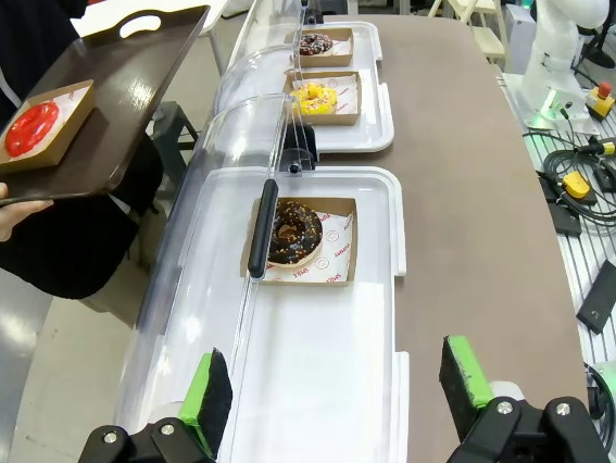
Quick one: depth of the point at (540, 303), in cm?

45.6 cm

Given 120 cm, is the plain chocolate donut located at (292, 230) nearer the camera than that? Reply YES or NO.

YES

Is the point at (560, 183) farther from the camera than the point at (555, 272)? Reply YES or NO.

YES

Give the range difference of the point at (308, 103) relative to the point at (308, 213). Report lengths in cm.

13.8 cm

How much distance separates the camera from the point at (89, 119), in cm?

38.3 cm

